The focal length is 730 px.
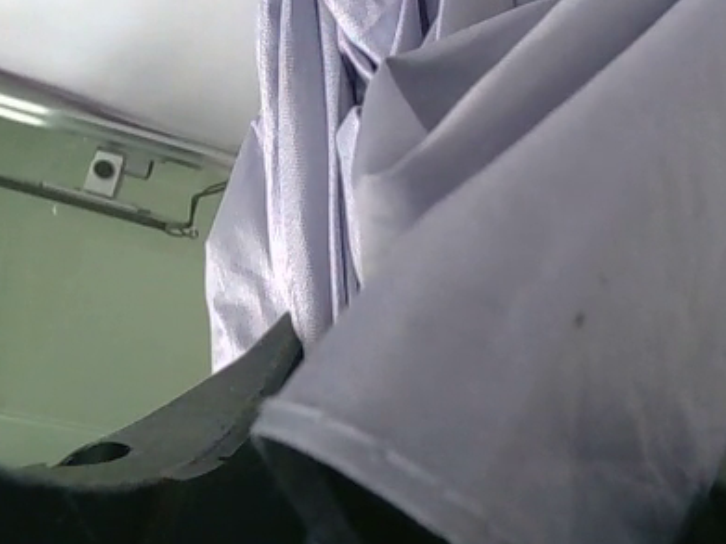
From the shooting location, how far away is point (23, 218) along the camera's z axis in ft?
3.726

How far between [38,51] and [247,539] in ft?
2.958

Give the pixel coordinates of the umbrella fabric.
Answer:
(531,201)

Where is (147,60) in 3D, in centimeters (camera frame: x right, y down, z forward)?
(-24.8, -24.5, 85.4)

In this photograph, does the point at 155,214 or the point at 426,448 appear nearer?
the point at 426,448

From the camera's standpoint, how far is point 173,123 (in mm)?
931

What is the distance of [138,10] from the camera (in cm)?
79.9

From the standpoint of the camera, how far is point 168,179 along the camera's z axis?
3.279 ft

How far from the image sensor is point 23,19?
82.6 cm

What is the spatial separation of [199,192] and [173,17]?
27.6cm

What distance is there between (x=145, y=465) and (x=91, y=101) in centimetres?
92.7

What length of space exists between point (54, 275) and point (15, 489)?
50.15 inches

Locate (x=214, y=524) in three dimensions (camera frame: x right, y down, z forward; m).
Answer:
(-0.014, 0.024, 0.073)

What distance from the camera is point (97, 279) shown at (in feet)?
4.141

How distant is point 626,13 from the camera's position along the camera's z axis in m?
0.080

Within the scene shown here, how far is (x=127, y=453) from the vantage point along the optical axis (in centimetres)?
7.6

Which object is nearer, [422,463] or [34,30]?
[422,463]
